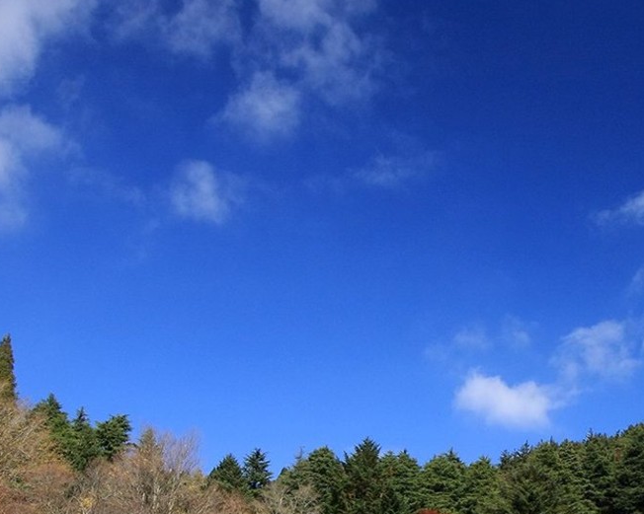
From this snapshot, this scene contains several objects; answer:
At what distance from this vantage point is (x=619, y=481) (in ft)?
191

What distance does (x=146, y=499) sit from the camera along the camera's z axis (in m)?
37.0

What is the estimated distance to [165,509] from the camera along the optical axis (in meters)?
36.5

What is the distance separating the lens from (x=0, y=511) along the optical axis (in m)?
32.7

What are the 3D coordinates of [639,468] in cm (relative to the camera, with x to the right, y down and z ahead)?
(2696, 1806, 5661)

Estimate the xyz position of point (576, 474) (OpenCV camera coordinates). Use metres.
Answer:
(23.64, 20.34, 62.87)

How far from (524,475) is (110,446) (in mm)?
43939

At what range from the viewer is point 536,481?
39239 millimetres

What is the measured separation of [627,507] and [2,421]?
151ft

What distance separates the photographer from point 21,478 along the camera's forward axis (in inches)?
1612

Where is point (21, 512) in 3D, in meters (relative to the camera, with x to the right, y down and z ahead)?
(-13.77, 12.13, 35.78)

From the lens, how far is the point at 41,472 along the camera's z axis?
4099 centimetres

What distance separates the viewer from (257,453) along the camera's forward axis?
6980 centimetres

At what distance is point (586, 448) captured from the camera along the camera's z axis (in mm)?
71704
